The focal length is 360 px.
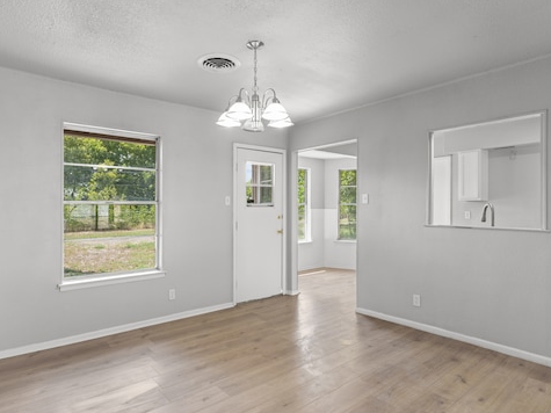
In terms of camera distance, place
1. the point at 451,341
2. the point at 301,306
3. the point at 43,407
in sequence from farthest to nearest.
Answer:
the point at 301,306
the point at 451,341
the point at 43,407

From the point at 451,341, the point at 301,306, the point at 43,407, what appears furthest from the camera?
the point at 301,306

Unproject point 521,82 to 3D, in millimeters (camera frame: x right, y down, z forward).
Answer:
(2106, -1062, 3209)

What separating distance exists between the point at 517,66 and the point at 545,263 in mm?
1694

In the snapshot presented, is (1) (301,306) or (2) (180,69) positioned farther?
(1) (301,306)

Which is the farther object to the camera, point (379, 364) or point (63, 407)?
point (379, 364)

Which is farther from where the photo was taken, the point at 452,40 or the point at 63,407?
the point at 452,40

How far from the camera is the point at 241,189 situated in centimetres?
489

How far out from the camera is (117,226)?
385 centimetres

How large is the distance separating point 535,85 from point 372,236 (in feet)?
6.89

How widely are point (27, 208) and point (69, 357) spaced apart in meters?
1.40

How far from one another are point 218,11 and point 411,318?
11.6ft

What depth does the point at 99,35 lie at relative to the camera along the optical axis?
2.53 metres

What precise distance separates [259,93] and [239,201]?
1600 mm

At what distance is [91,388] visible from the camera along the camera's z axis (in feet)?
8.43

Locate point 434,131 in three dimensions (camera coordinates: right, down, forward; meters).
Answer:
(1.64, -0.78, 3.82)

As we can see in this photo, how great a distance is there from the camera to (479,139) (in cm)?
367

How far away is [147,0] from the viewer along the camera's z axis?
2.12 m

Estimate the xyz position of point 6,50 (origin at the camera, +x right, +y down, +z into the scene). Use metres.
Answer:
(-2.12, -1.23, 2.73)

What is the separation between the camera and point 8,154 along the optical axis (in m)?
3.09

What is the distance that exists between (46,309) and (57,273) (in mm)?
338

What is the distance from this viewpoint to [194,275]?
4.36m

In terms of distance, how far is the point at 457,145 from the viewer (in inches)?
150
